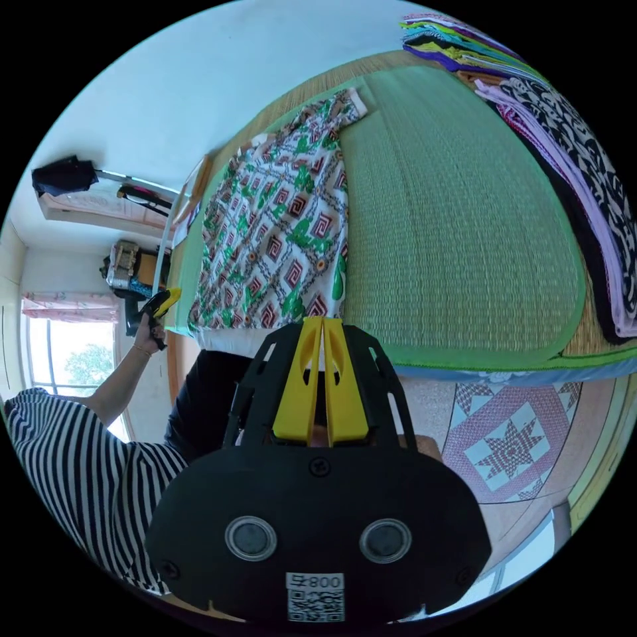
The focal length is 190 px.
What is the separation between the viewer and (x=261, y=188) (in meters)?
0.41

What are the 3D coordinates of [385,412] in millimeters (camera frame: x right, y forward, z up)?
(25, 64, -34)

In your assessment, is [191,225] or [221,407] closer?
[221,407]

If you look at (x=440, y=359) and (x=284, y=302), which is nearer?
(x=440, y=359)

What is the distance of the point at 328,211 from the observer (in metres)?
0.27

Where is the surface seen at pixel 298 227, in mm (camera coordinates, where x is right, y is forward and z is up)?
(-39, 305, 170)

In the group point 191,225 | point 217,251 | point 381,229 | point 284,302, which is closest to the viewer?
point 381,229

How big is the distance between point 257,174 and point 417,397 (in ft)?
3.30

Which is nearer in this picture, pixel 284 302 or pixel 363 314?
pixel 363 314

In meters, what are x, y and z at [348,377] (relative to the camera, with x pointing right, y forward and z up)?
(0.012, 0.078, -0.023)

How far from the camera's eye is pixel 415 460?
1.75 inches

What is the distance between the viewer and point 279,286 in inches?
12.48

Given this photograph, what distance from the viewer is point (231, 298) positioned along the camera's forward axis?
415 millimetres

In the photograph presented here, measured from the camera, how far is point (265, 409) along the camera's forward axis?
6.5 cm

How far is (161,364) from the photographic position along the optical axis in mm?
2683

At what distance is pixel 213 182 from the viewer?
66.8 cm

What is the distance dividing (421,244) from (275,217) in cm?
29.5

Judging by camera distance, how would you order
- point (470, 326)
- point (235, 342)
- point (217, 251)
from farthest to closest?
point (217, 251) → point (235, 342) → point (470, 326)

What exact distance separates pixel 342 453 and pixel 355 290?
0.21 m

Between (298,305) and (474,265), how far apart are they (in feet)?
0.80

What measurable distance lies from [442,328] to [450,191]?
0.18 m

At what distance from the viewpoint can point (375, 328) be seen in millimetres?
221

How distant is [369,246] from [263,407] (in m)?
0.23
